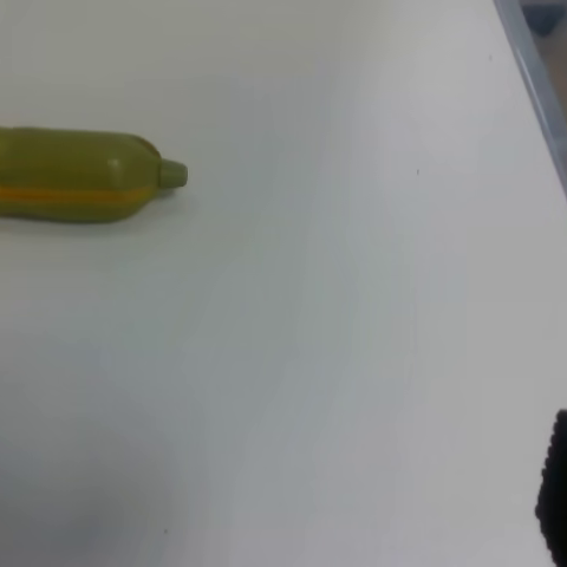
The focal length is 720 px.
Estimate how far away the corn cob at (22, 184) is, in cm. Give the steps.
Actual span ≈ 4.8 cm
Opposite edges: (21, 217), (25, 128)
Apparent span = √((25 − 21)² + (217 − 128)²) = 89 px
Distance from the camera = focal length × actual span ÷ apparent span = 720 × 4.8 ÷ 89 = 38.8 cm
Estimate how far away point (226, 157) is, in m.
0.436
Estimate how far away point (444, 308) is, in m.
0.398
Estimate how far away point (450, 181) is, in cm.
43.6
